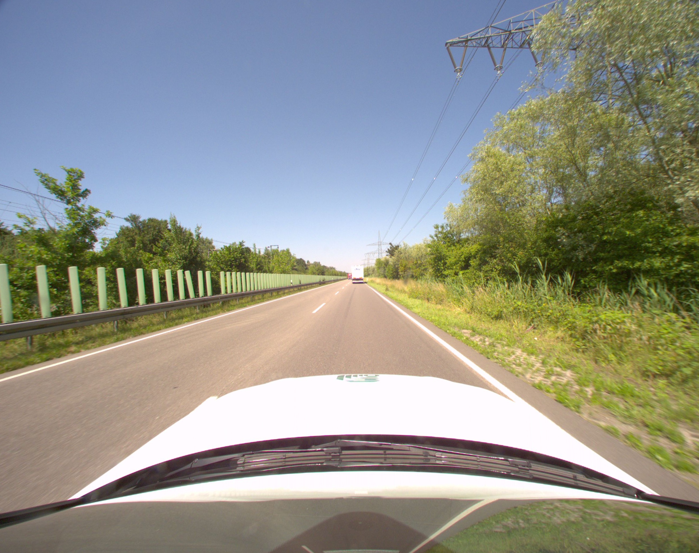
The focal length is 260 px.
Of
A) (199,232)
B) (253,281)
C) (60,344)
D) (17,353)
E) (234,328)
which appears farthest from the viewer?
(253,281)

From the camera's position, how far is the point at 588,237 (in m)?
8.21

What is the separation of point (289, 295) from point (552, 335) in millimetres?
19366

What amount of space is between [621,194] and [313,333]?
1079 centimetres

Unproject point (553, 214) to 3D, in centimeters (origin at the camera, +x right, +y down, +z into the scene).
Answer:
(731, -220, 962)

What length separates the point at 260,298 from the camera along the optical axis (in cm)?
1819

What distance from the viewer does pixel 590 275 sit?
334 inches

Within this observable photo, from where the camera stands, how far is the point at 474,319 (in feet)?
29.3

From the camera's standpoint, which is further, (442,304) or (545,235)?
(442,304)

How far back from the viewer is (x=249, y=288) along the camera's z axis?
17.5 meters

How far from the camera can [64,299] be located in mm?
8588

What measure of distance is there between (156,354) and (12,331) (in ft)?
9.06

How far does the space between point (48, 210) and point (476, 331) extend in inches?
576

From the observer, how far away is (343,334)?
685 cm

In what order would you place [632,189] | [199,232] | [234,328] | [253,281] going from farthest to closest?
[253,281] > [199,232] > [632,189] > [234,328]

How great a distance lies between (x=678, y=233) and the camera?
19.4ft

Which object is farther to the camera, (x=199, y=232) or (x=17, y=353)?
(x=199, y=232)

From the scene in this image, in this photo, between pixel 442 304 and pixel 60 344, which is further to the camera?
pixel 442 304

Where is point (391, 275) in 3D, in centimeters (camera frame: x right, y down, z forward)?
(725, 15, 5157)

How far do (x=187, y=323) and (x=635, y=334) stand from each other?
11.9 meters

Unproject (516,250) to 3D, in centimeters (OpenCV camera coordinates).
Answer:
(836, -124, 1346)

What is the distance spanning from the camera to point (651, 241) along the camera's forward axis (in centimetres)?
695

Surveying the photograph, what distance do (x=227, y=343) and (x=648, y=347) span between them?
26.0ft
